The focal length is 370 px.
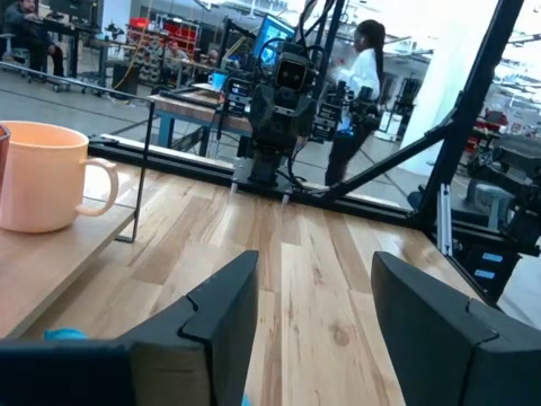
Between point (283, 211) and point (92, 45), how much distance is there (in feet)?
15.649

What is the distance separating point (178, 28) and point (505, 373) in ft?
16.212

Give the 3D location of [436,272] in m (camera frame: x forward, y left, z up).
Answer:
(0.606, -0.284, -0.118)

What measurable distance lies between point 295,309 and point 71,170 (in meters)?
0.272

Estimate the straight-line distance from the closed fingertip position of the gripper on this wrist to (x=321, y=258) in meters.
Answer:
0.459

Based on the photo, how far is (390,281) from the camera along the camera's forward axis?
3.56 inches

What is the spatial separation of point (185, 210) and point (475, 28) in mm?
4308

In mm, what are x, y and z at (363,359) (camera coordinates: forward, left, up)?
(362, -94, -158)

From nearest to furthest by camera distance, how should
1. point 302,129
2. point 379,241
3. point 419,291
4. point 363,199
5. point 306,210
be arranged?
point 419,291 < point 302,129 < point 379,241 < point 306,210 < point 363,199

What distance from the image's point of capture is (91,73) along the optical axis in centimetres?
462.0

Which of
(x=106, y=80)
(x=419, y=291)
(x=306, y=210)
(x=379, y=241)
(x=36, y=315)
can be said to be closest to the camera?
(x=419, y=291)

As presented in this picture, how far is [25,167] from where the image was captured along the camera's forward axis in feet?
1.047

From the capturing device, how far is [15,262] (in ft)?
1.029

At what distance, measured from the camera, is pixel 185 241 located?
50.8 cm

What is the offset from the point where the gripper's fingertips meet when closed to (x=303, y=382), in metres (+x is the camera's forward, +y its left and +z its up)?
(0.209, -0.014, -0.138)

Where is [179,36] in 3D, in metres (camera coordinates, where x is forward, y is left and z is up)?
(4.405, 1.072, 1.980)

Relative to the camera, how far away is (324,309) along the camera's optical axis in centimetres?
43.0

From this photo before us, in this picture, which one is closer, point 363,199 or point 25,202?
point 25,202

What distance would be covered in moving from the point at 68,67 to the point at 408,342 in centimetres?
553.7

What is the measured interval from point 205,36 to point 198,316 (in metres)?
4.818

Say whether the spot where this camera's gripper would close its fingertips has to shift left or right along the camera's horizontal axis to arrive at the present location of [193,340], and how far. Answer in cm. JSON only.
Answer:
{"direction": "left", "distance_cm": 2.8}

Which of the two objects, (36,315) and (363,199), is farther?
(363,199)

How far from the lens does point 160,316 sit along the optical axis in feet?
0.223

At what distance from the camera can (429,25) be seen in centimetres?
395.3

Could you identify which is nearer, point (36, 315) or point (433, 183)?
point (36, 315)

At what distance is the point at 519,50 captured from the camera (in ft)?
12.671

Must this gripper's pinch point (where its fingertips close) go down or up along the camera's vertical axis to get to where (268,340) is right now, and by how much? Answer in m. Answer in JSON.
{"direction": "down", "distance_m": 0.115}
